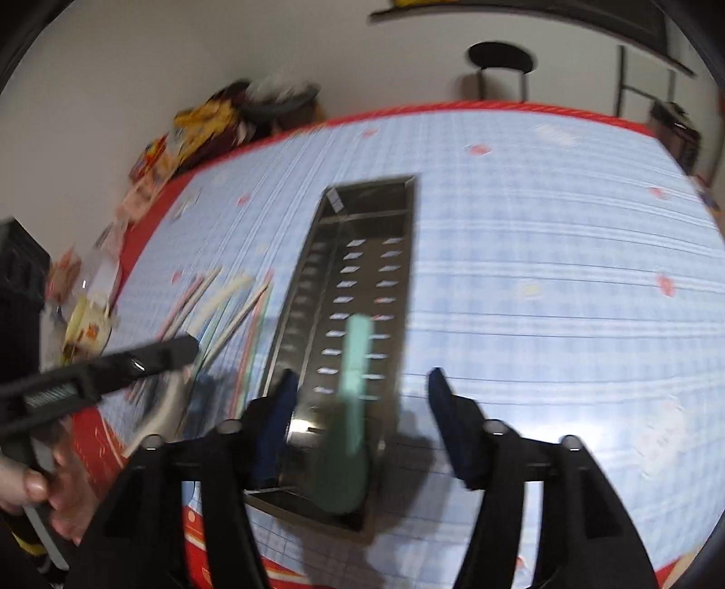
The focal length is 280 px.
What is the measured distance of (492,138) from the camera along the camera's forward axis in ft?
0.99

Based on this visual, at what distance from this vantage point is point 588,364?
148mm

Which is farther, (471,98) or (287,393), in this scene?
(471,98)

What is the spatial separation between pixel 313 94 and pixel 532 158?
97.2 centimetres

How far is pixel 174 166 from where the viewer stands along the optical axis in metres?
0.70

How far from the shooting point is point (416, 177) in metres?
0.23

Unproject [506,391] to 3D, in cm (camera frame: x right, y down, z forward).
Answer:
(9.9, 6.1, 16.4)

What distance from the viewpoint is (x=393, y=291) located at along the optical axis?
0.23 metres

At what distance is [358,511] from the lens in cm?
12.5

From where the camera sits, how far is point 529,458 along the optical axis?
0.213ft

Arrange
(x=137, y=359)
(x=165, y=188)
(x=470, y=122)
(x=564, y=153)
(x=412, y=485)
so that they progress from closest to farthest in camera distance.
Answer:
(x=137, y=359) < (x=412, y=485) < (x=564, y=153) < (x=470, y=122) < (x=165, y=188)

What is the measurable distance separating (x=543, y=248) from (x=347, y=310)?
183 mm

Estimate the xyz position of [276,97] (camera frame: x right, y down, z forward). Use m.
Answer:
(-0.323, -0.776, 0.817)

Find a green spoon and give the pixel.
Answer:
[349, 408]

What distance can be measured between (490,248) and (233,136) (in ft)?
2.95

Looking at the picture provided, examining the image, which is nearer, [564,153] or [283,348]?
[283,348]

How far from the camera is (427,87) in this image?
891mm

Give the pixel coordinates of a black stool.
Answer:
(499, 59)

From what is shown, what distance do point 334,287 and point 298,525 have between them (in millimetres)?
196
